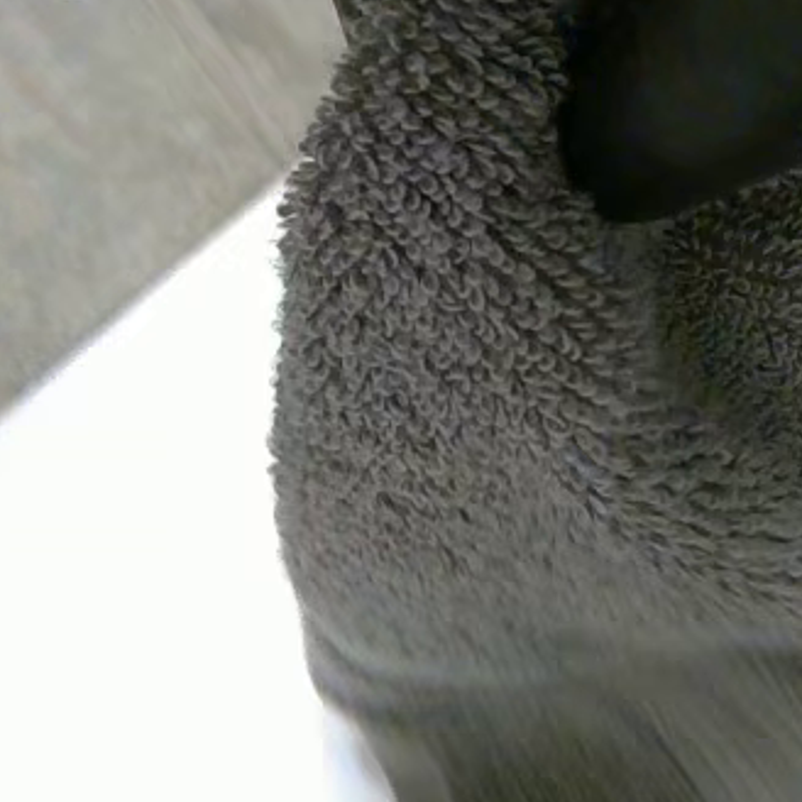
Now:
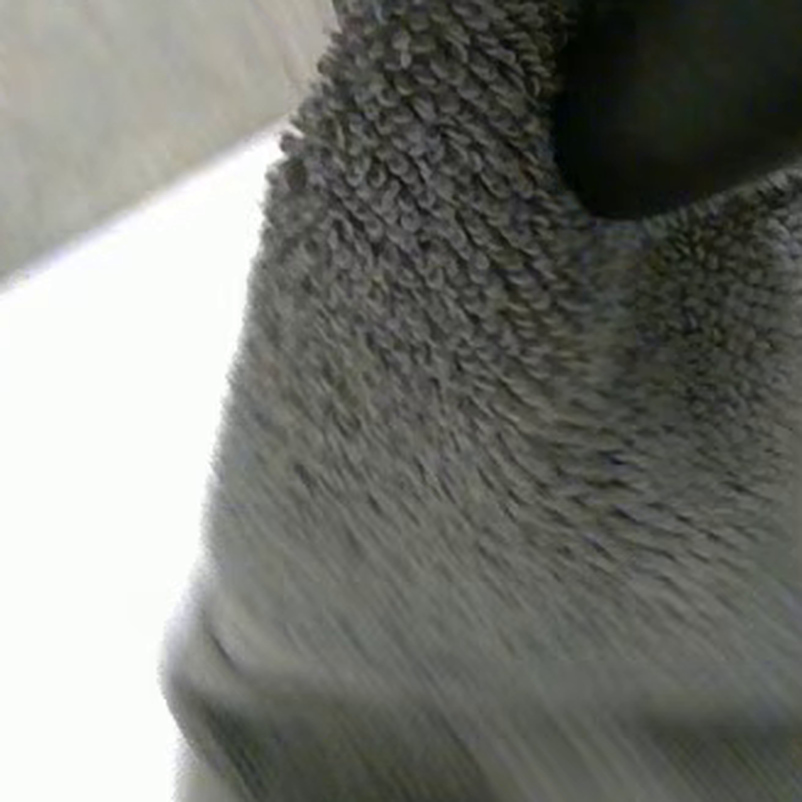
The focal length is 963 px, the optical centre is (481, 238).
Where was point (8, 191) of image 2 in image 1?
[12, 306]
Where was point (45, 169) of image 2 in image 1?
[43, 279]
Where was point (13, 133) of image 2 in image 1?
[7, 249]
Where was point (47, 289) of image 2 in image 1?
[66, 394]
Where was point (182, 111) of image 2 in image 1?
[166, 198]
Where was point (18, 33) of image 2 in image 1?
out of view
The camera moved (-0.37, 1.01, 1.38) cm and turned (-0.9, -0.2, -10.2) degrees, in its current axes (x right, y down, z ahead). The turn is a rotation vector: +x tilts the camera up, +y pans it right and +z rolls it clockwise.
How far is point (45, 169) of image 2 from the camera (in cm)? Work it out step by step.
In image 1: (43, 279)
Lens distortion: small
Corrected for the turn = (43, 279) rotated by (0.9, 0.2, 10.2) degrees = (48, 186)
Shift in y = 186 − 169 = 17 px
Pixels from centre = 186 − 238 = -52 px
Depth = (focal length × move down − pixels from centre × move ahead) ÷ shift = (963 × 1.01 − (-52) × 1.38) ÷ 17 = (972.63 − (-71.76)) ÷ 17 = 1044.39 ÷ 17 = 61.4 cm
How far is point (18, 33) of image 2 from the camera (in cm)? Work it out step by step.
In image 1: out of view, so can't triangulate
Depth by eye ≈ 58.4 cm
